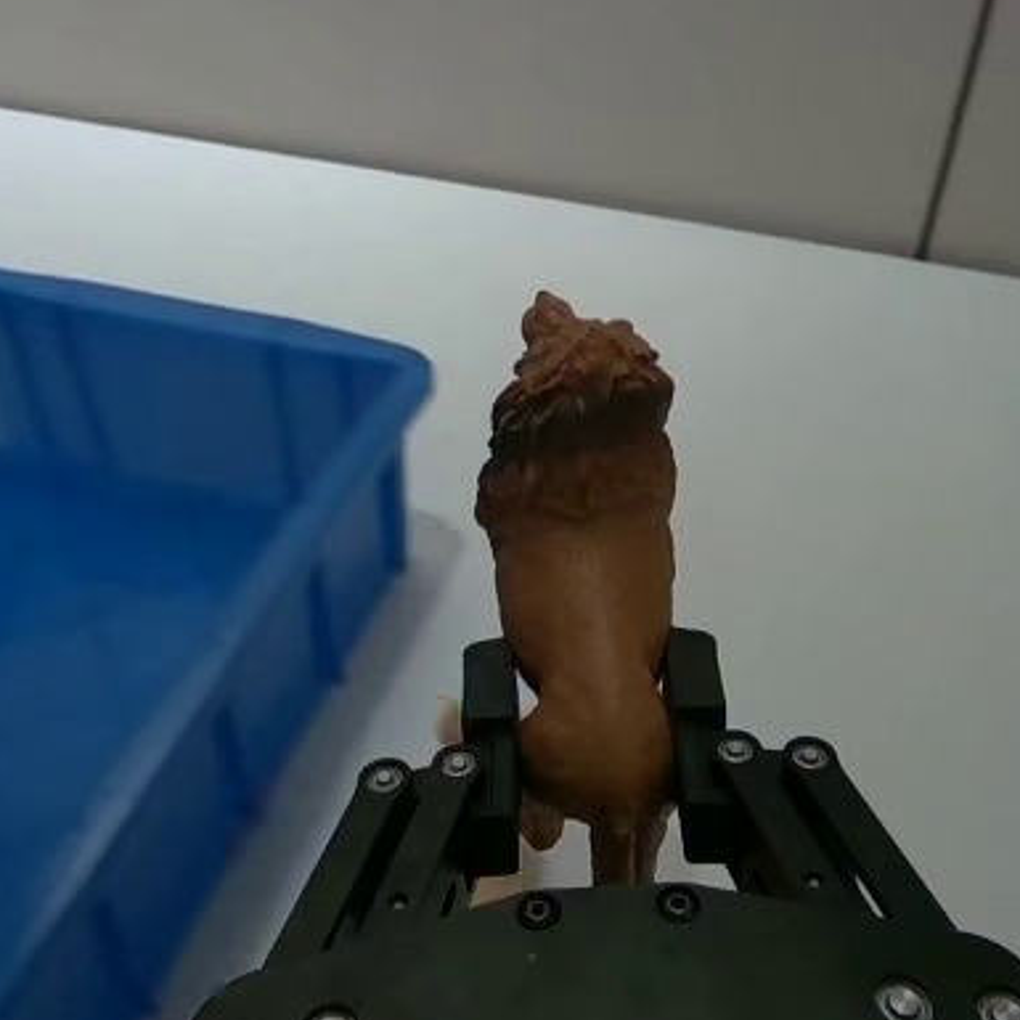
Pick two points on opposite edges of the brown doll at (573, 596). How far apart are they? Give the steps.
True size ≈ 7.7 cm
Opposite edges: (570, 819), (579, 315)
Size in pixels = √((579 − 570)² + (819 − 315)²) = 504 px
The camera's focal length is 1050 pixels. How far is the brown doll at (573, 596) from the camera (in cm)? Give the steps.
Depth = focal length × true size ÷ size in pixels = 1050 × 7.7 ÷ 504 = 16.0 cm
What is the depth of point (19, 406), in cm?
35.7
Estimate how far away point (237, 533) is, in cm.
34.4
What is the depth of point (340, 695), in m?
0.30
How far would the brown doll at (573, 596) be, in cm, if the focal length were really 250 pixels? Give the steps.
Depth = focal length × true size ÷ size in pixels = 250 × 7.7 ÷ 504 = 3.8 cm
